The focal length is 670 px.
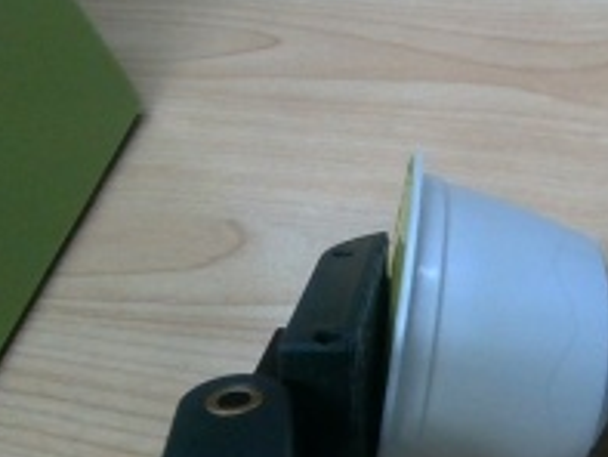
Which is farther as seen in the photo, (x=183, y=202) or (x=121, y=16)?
(x=121, y=16)

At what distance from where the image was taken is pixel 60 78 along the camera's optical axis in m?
0.156

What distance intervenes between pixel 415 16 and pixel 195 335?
102 mm

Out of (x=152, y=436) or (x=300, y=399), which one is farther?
(x=152, y=436)

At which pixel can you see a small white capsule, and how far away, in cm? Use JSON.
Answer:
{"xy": [492, 347], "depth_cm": 7.7}

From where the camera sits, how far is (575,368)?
3.05 inches

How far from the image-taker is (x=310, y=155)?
16.0cm

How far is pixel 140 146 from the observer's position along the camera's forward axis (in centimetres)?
17.8

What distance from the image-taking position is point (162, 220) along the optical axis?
16.1 centimetres

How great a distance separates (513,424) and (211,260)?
0.285 feet

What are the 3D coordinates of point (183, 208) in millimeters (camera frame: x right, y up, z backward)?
(-26, 4, -161)

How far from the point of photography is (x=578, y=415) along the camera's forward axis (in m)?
0.077

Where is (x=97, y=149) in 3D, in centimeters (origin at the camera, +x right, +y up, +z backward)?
(-4.6, 1.8, -16.7)

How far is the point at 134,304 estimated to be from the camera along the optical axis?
0.149 m

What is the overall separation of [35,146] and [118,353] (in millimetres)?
46

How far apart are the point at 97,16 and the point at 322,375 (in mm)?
177

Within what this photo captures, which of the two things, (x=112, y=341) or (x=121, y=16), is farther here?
(x=121, y=16)

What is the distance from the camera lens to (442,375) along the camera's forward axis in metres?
0.077
